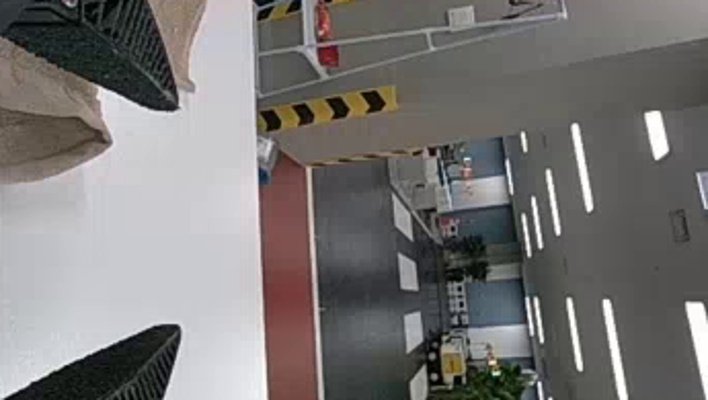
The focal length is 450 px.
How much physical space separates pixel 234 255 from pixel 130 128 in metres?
0.196

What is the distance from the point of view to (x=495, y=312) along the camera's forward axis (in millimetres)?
11653

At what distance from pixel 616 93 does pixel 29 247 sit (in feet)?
8.748

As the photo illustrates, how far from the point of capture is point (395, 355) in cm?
556.8

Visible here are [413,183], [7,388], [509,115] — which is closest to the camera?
[7,388]

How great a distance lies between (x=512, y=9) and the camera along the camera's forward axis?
7.089ft

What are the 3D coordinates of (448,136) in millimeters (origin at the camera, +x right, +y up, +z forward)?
(575, 388, 2741)

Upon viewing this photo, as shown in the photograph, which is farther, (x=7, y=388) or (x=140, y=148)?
(x=140, y=148)

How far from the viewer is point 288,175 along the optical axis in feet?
9.920

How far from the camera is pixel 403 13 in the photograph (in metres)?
2.318

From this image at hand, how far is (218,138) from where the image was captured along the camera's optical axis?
0.533 metres

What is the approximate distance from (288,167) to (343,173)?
1394 mm

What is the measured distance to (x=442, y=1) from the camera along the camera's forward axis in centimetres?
227.1

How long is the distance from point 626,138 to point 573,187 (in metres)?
2.558

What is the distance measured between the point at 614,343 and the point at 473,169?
7244 millimetres

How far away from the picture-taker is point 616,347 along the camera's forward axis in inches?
214.18

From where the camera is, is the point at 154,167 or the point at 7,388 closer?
the point at 7,388

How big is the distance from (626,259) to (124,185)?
553.1 cm

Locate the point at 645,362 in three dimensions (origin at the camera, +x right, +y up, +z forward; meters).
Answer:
(3.051, -1.700, 4.575)

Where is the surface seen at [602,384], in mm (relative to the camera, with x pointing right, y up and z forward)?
(3606, -2687, 6342)

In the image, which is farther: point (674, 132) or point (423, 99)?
point (674, 132)

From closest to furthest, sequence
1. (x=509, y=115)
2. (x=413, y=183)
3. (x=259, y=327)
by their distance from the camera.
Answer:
(x=259, y=327) < (x=509, y=115) < (x=413, y=183)

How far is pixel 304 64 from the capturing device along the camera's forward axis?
7.755ft
